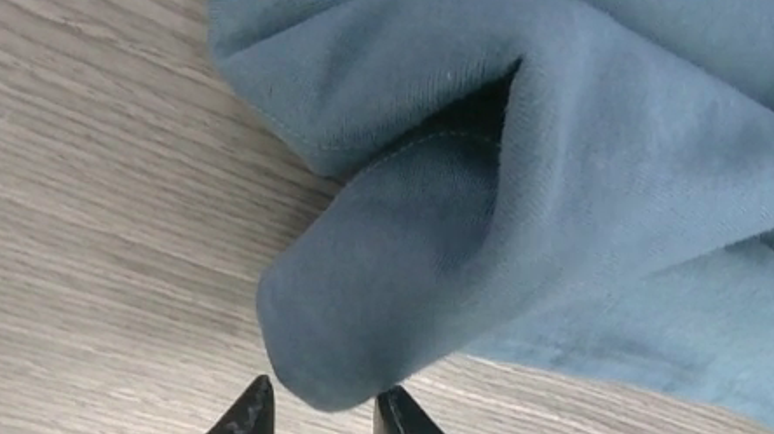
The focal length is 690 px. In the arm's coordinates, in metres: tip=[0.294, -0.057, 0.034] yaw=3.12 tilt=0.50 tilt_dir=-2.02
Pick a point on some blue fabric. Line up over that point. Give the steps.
Blue fabric: pixel (604, 108)
Going straight down, the gripper lands at: (328, 396)
Error right in the image ≈ 0.051 m
Error up in the image ≈ 0.061 m
Image right, in the arm's axes = (cos(yaw), sin(yaw)) = (cos(3.12), sin(3.12)) = (-1.000, 0.022)
Image up, in the arm's axes = (-sin(yaw), cos(yaw)) = (-0.022, -1.000)
Move = error right × image right + error up × image up = 0.051 × (-1.000, 0.022) + 0.061 × (-0.022, -1.000) = (-0.052, -0.060) m
Goal = tip + move = (0.294, -0.057) + (-0.052, -0.060) = (0.242, -0.117) m
Length of the move = √((-0.052)² + (-0.060)²) = 0.079 m
Lined up already (within 0.02 m)? 0.079 ≥ 0.02, so no
